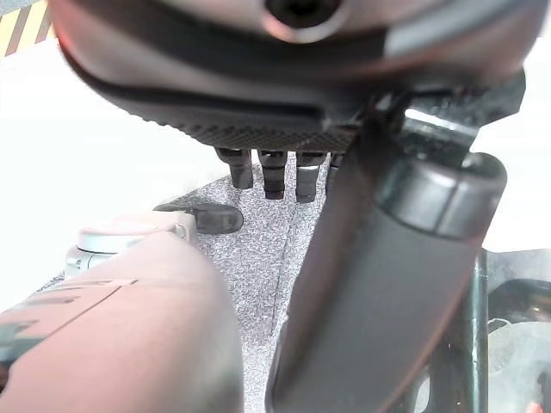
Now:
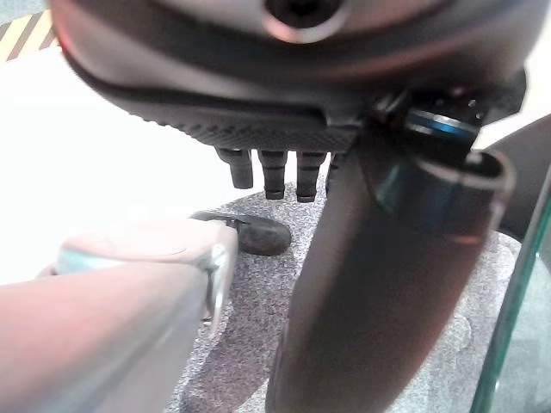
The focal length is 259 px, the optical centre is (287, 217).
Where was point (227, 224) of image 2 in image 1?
[187, 212]
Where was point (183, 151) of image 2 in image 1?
[137, 154]
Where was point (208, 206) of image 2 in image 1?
[168, 200]
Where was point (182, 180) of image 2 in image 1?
[140, 180]
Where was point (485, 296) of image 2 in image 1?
hidden
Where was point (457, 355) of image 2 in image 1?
hidden
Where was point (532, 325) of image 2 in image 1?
hidden
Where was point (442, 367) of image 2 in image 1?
hidden
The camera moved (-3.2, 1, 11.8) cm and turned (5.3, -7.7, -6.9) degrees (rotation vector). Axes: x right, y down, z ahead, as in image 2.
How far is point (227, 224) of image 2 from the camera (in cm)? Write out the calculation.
Same point in image 1: (187, 212)
Lens distortion: small
With the camera's turn undone = (187, 212) rotated by (-5.3, 7.7, 6.9) degrees = (225, 226)
Parallax in x = 225 - 227 = -2 px, too small to triangulate
Depth by eye ≈ 45.6 cm
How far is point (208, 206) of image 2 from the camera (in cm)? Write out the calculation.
Same point in image 1: (168, 200)
Lens distortion: small
With the camera's turn undone = (168, 200) rotated by (-5.3, 7.7, 6.9) degrees = (210, 213)
Parallax in y = 213 - 206 = 7 px, too small to triangulate
Depth by eye ≈ 50.5 cm
